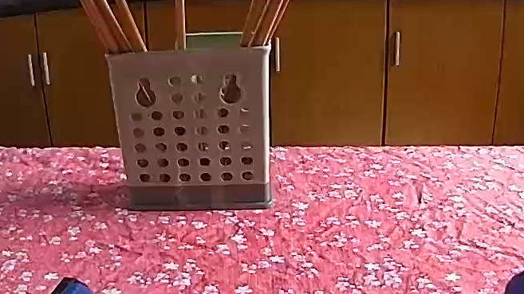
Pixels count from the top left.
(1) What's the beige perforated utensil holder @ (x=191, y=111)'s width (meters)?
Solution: 0.126 m
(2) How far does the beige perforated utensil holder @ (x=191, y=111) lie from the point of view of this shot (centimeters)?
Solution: 38.8 cm
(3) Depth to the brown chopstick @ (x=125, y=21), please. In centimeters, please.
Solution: 34.5 cm
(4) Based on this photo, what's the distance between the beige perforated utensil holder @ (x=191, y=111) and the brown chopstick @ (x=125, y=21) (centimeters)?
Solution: 9.0 cm
